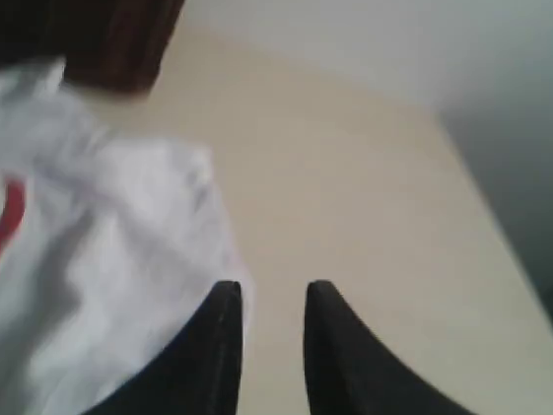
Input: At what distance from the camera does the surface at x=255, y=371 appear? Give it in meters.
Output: 0.313
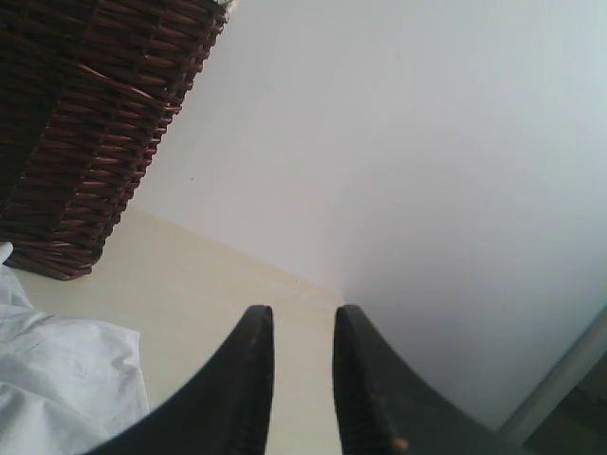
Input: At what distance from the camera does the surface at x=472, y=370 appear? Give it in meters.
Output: 0.917
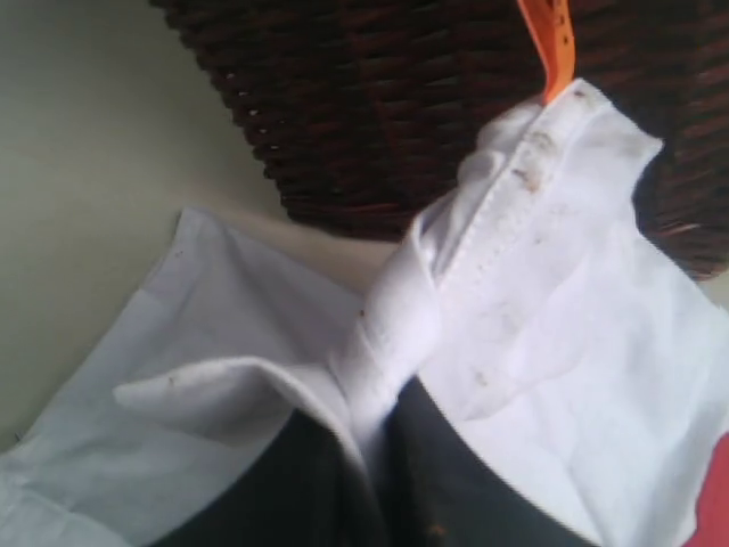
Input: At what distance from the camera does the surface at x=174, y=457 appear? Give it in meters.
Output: 0.304
